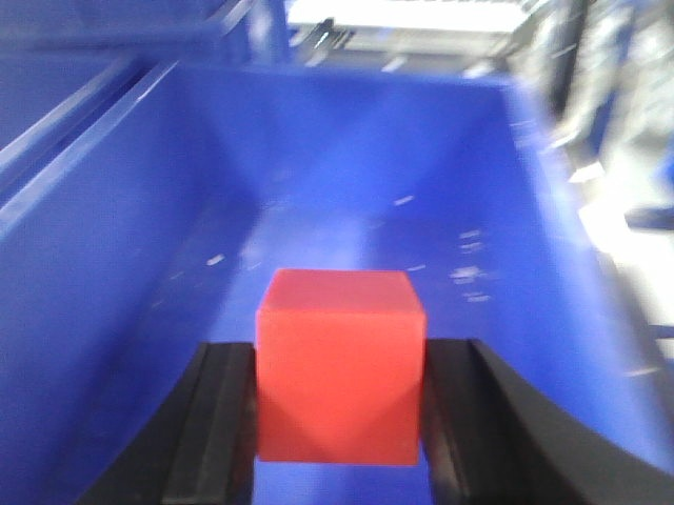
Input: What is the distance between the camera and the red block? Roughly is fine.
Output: 107 millimetres
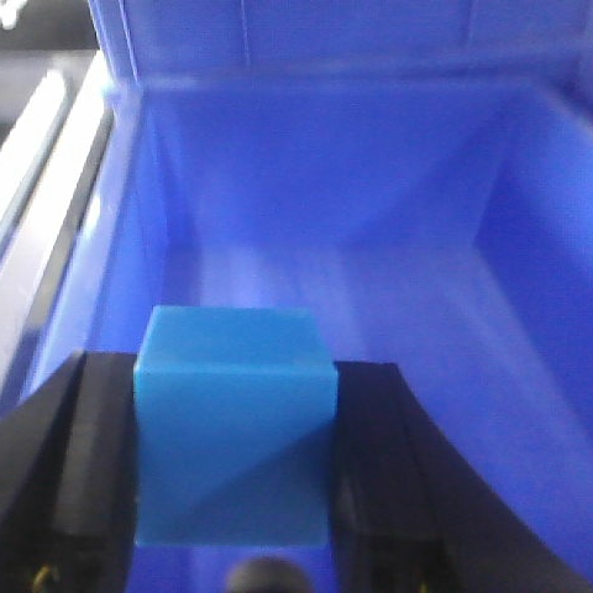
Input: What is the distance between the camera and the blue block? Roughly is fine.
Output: 102 millimetres
